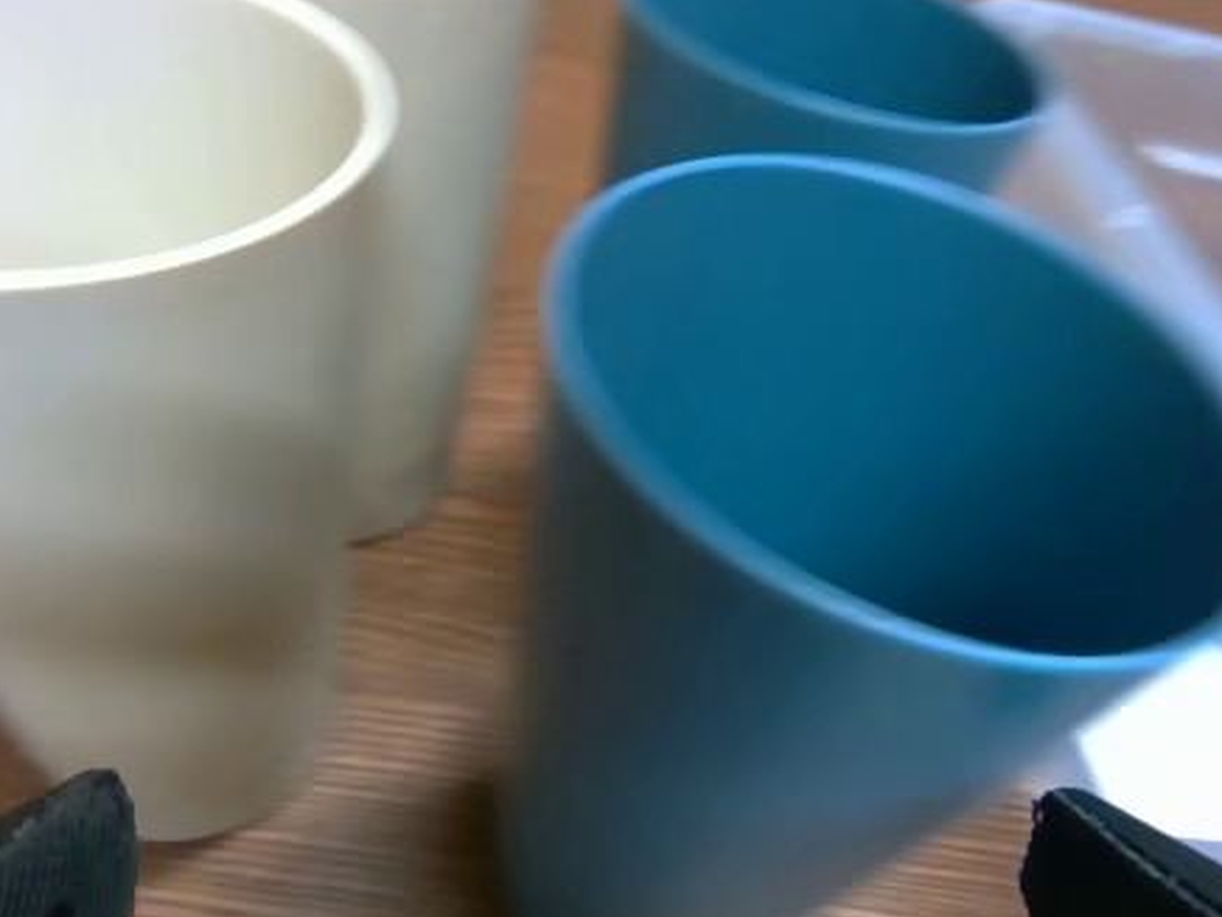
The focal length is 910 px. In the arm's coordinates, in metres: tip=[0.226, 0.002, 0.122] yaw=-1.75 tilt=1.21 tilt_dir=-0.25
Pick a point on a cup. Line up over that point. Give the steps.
Cup: at (915, 492)
Where the gripper would land: below the image
Gap right in the image ≈ 0.065 m
Gap up in the image ≈ 0.074 m
Image right, in the arm's axes = (cos(yaw), sin(yaw)) = (cos(-1.75), sin(-1.75)) = (-0.178, -0.984)
Image up, in the arm's axes = (-sin(yaw), cos(yaw)) = (0.984, -0.178)
Move = gap right × image right + gap up × image up = 0.065 × (-0.178, -0.984) + 0.074 × (0.984, -0.178) = (0.061, -0.077) m
New position = tip + move = (0.226, 0.002) + (0.061, -0.077) = (0.287, -0.075) m
Distance to move = √(0.061² + (-0.077)²) = 0.098 m
Already lined up (within 0.02 m)? 0.098 ≥ 0.02, so no
